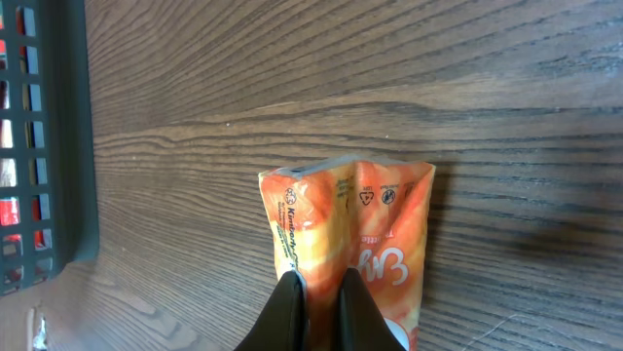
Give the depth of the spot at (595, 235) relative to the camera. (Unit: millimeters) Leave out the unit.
95
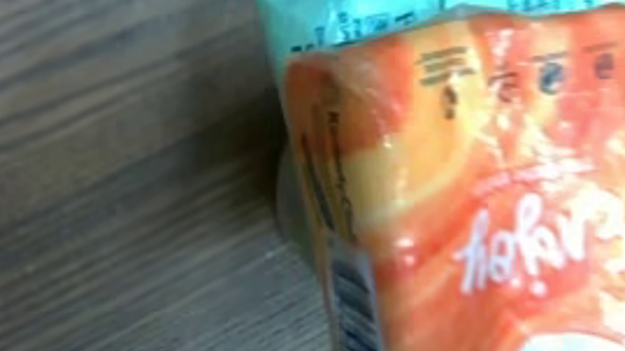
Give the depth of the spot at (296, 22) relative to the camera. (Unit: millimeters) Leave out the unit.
123
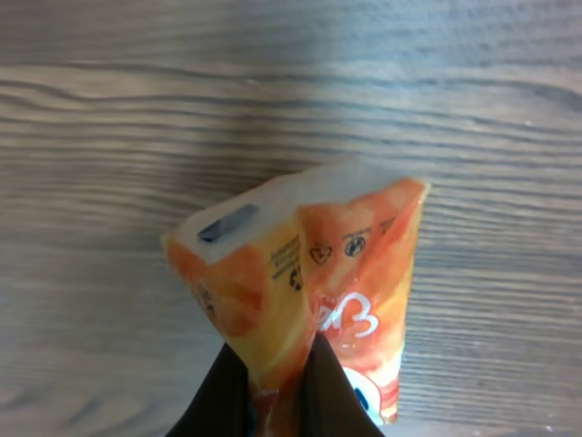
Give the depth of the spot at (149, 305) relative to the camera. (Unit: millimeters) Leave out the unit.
183
